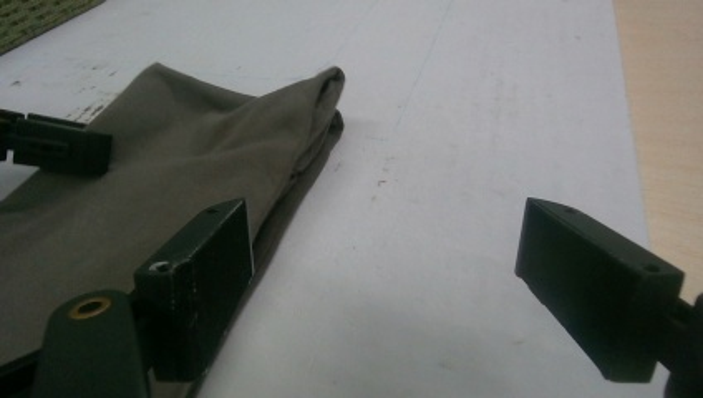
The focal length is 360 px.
<question>How far does the point at x=60, y=223 lie from the point of view of this shot in centimetres? Round it.</question>
<answer>19cm</answer>
<question>How far off is the point at x=282, y=27 from the point at x=184, y=72 in centimetres? Round it.</question>
<answer>10cm</answer>
<question>The point at x=412, y=267 and the point at x=408, y=24: distance in centimetres? Round it.</question>
<answer>24cm</answer>
<question>Depth of the point at x=282, y=27 from the viewer in centimetres? Round it.</question>
<answer>34cm</answer>
<question>What's the distance to the point at x=68, y=45 from the camera position in centimetres? Round it.</question>
<answer>39cm</answer>
<question>What depth does the camera see the point at x=408, y=24 at in centimetres? Round it.</question>
<answer>31cm</answer>
<question>Guess how far the point at x=412, y=267 is from the lens. I need it in centimetres. Round it.</question>
<answer>15cm</answer>
